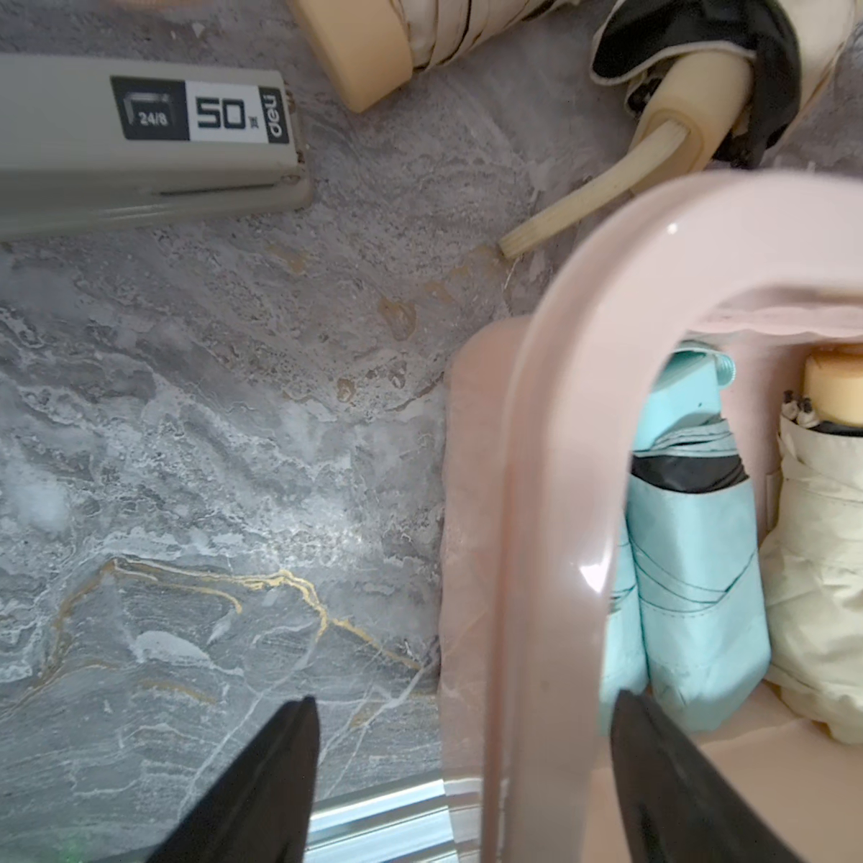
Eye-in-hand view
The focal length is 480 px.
the stapler near (49, 136) alignment move from the gripper's centerline (inches; count right and down as positive):
(-3.8, -3.8)
fingertips to the stapler near (49, 136) along approach axis (inches):
2.7
